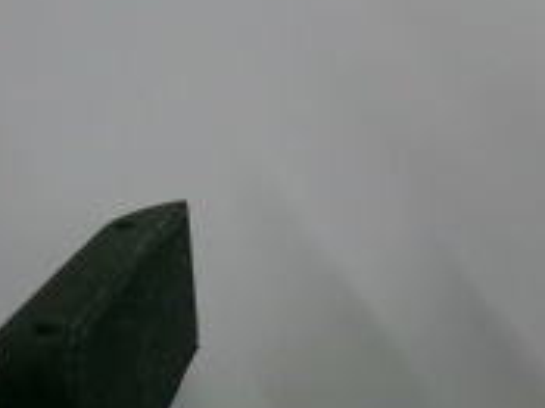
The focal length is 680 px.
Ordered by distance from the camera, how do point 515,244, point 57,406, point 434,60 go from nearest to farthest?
point 57,406 → point 515,244 → point 434,60

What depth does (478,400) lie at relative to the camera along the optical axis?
12.4 cm

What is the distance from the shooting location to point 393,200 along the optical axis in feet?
0.469

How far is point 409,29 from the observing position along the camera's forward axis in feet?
0.538

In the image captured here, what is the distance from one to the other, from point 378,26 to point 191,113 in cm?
5.1

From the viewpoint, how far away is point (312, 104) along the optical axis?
0.502ft

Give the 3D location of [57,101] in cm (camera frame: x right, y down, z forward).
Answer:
(-4.4, -2.2, 15.1)

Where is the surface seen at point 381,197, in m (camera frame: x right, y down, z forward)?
(0.024, -0.001, 0.143)

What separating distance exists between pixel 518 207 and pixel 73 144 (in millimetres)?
95

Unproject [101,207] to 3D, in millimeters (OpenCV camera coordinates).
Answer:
(-33, 1, 140)

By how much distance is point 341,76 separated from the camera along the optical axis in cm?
15.7

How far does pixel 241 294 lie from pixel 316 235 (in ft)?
0.064

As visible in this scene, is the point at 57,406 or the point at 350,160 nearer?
the point at 57,406

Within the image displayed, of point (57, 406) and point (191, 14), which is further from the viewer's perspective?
point (191, 14)

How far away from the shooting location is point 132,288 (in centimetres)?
8.0

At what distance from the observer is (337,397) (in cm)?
12.5

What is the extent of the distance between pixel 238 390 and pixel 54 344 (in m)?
0.063

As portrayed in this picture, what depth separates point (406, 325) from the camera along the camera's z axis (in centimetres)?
13.1

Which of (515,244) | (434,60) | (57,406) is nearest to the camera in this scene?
(57,406)

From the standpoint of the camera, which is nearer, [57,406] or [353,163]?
[57,406]

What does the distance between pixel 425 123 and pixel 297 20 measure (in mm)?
40

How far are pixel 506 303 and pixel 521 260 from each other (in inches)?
0.43

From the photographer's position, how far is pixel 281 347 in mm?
128
